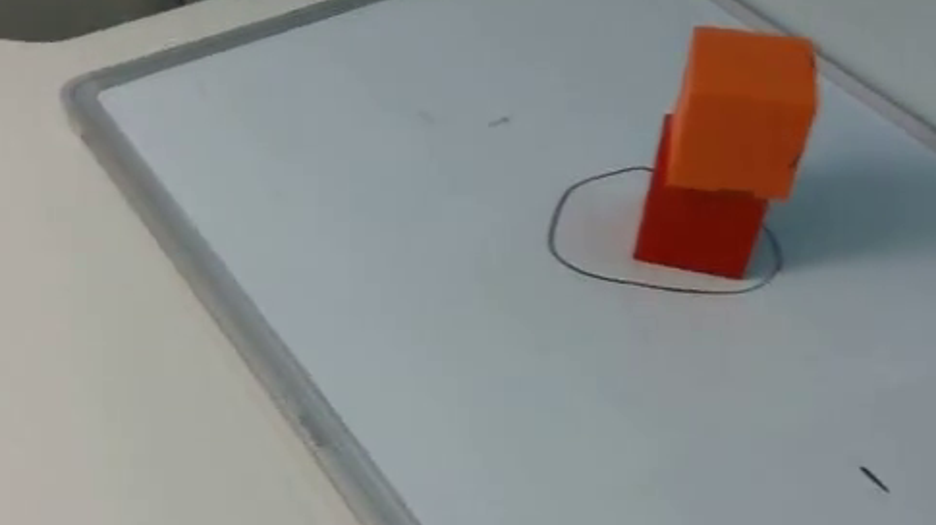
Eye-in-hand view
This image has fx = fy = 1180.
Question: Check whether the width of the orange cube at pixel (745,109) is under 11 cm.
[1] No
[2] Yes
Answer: 2

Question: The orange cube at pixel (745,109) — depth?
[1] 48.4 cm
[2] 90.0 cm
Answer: 1

